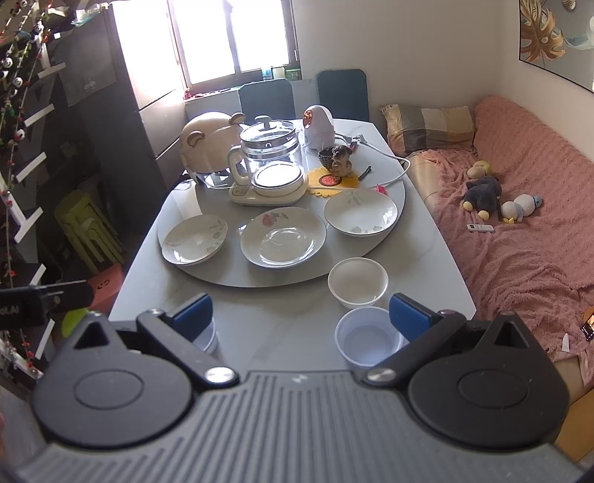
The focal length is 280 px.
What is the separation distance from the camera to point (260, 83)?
1.571 metres

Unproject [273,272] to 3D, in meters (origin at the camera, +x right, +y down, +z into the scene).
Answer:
(-0.061, 0.091, 0.592)

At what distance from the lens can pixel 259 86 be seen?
1578 mm

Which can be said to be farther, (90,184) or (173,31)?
(90,184)

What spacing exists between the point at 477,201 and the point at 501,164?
488 millimetres

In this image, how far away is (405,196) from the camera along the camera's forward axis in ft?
2.517

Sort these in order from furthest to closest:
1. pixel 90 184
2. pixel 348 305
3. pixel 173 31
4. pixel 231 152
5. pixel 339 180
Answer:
pixel 90 184 → pixel 173 31 → pixel 339 180 → pixel 231 152 → pixel 348 305

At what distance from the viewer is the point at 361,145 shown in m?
1.012

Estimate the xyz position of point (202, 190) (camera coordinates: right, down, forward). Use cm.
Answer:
(-33.7, -13.7, 89.4)

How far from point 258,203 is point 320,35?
1475mm

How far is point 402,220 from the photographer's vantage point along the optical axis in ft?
2.265

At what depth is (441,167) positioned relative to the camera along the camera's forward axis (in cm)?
150.6

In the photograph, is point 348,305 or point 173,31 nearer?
point 348,305

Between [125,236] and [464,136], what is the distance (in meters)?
2.761

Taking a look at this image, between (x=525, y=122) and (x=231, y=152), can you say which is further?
(x=525, y=122)

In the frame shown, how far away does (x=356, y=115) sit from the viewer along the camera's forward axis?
181.5 centimetres

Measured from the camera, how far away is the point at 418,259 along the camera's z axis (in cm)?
58.8

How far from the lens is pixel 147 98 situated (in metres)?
1.369

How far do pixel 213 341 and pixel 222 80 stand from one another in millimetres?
1950

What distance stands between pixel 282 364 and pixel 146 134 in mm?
1555

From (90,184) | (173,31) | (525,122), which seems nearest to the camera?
(525,122)

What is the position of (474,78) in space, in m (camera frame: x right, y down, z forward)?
(1.290, -1.135, 1.523)

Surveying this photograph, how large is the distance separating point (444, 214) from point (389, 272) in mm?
858
